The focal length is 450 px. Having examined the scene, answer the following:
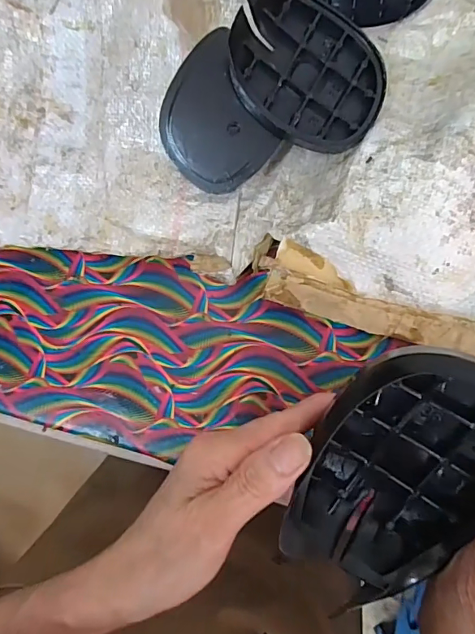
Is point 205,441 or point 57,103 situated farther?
point 57,103

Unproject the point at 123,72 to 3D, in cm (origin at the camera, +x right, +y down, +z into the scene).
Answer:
(-8.9, -19.1, 35.1)

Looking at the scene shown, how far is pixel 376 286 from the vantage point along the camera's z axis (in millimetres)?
320

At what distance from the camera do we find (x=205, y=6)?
0.379m

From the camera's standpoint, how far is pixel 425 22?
1.171 feet

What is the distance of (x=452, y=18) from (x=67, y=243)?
0.355m

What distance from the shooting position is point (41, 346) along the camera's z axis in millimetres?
341

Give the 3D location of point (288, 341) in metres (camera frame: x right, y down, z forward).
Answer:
(0.039, 0.018, 0.340)

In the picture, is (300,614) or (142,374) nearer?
(142,374)

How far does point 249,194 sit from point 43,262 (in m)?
0.170

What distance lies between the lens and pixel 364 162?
0.308 meters

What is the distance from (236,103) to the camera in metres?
0.326

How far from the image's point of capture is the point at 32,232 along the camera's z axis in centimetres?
35.5

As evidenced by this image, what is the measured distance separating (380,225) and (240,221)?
0.333 ft

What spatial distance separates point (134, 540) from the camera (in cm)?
21.5

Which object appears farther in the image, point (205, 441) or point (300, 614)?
point (300, 614)

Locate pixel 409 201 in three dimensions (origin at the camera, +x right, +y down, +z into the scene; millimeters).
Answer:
(115, -77, 301)

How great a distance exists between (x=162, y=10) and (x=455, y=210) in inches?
10.11

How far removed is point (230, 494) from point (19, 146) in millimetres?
326

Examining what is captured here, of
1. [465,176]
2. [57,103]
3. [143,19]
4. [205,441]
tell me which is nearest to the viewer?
[205,441]

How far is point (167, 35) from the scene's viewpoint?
13.12 inches

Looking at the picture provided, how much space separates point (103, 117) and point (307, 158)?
168 mm

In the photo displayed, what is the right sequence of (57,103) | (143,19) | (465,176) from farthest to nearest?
1. (57,103)
2. (143,19)
3. (465,176)
